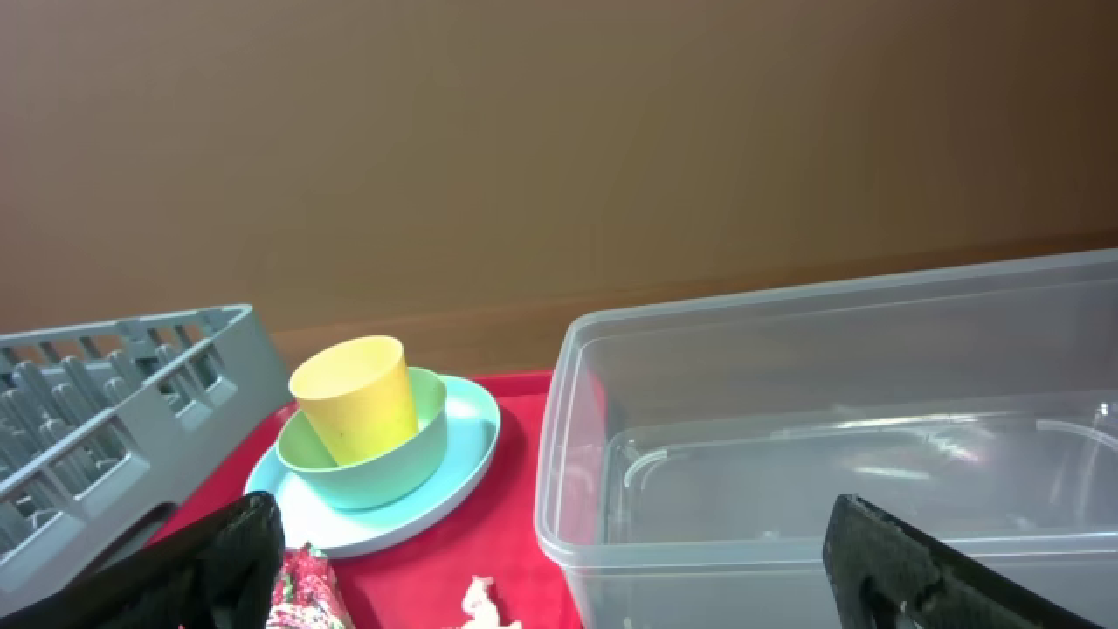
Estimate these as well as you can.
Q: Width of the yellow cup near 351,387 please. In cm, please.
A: 6.4
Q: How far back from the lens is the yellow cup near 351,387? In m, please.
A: 0.352
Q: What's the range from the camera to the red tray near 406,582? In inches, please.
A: 12.5
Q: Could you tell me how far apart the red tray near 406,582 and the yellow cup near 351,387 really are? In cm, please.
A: 11.9
